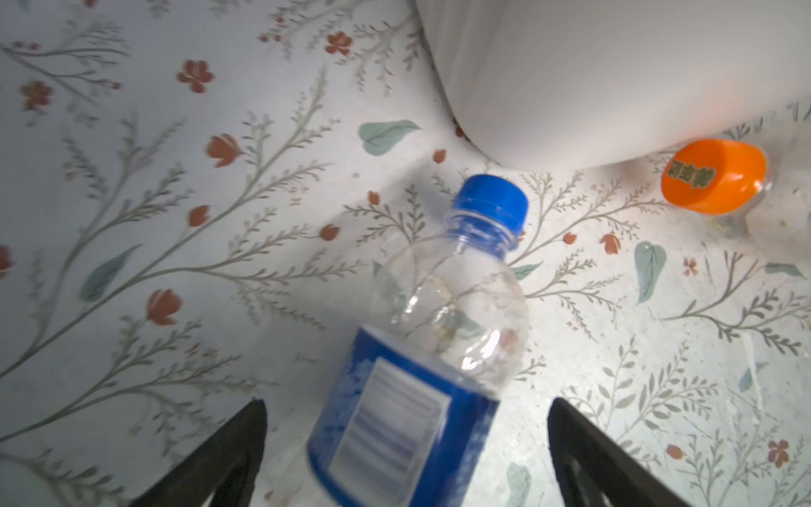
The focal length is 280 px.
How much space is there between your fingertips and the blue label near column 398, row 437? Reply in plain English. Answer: The gap between the jaw tips and the blue label near column 398, row 437 is about 0.014 metres.
